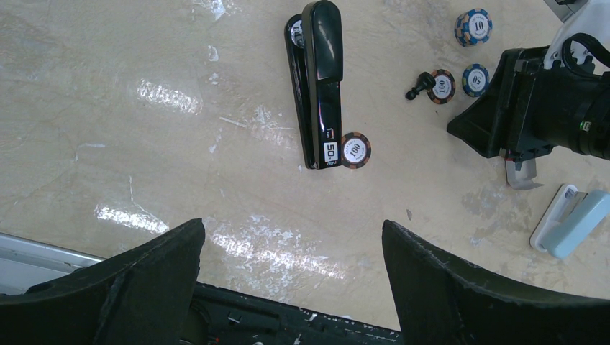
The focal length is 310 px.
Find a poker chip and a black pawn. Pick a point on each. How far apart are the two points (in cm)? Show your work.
Poker chip: pixel (354, 141), depth ~ 33.5 cm
Black pawn: pixel (426, 82), depth ~ 33.8 cm
Gap across the image ~ 10.4 cm
Depth gap = 33.8 - 33.5 = 0.3 cm
Distance = sqrt(gap across the image**2 + depth gap**2) = sqrt(10.4**2 + 0.3**2) = 10.4 cm
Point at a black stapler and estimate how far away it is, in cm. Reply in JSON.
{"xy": [314, 39], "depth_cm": 24.6}
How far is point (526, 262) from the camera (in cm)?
43.7
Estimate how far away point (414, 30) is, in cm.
34.4
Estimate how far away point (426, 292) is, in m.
0.094
